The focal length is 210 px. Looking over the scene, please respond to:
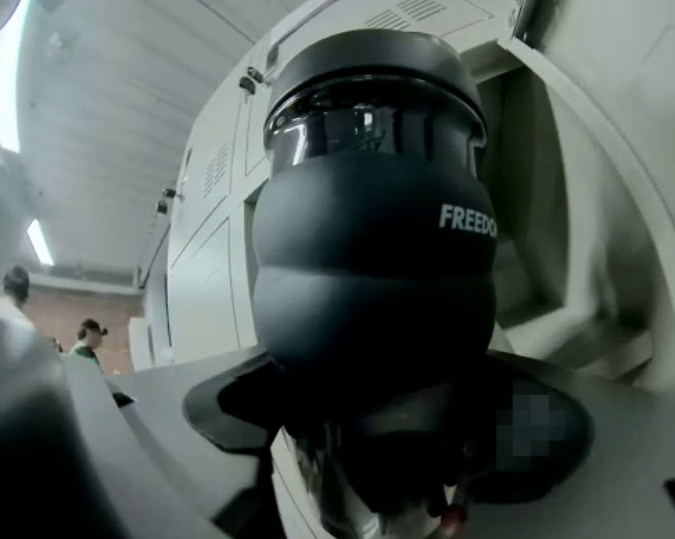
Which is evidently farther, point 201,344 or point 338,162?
point 201,344

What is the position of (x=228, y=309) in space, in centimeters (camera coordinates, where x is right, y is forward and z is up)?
(-11.2, 21.0, -4.2)

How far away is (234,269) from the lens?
20.5cm

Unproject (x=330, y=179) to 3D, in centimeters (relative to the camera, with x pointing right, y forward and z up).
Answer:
(-0.3, 6.0, 2.7)

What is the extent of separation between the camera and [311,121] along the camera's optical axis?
0.217 feet

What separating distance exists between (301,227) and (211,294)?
22.6 centimetres

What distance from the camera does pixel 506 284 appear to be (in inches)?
14.13

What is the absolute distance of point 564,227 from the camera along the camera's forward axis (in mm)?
135

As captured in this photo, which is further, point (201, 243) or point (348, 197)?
point (201, 243)

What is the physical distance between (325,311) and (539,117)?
0.216 meters

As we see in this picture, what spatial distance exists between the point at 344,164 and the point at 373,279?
37 mm

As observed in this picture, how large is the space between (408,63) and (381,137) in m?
0.032

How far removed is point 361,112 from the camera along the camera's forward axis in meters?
0.059

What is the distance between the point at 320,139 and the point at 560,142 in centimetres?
18.4

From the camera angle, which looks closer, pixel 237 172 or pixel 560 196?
pixel 560 196

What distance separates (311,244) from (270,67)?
36.1 cm

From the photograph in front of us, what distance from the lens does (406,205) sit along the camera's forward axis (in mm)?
57

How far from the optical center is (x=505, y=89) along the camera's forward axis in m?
0.117

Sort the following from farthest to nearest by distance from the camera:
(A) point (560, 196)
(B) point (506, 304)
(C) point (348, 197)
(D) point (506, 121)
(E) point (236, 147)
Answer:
1. (B) point (506, 304)
2. (E) point (236, 147)
3. (D) point (506, 121)
4. (A) point (560, 196)
5. (C) point (348, 197)

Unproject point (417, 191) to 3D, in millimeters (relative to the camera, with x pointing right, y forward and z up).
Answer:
(24, 57, 23)

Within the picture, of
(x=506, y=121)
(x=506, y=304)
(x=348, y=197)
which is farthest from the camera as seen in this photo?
(x=506, y=304)

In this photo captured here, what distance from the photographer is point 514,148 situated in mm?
167

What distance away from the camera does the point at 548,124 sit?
0.090m
